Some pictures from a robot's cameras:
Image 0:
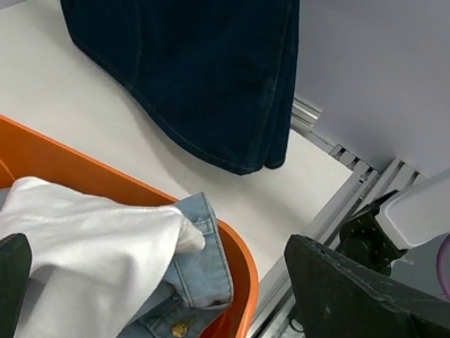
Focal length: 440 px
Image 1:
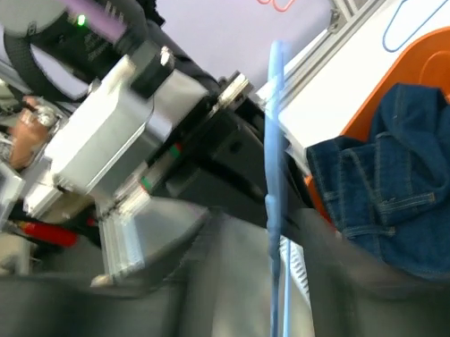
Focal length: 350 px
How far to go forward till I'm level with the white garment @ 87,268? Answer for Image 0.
1.8 inches
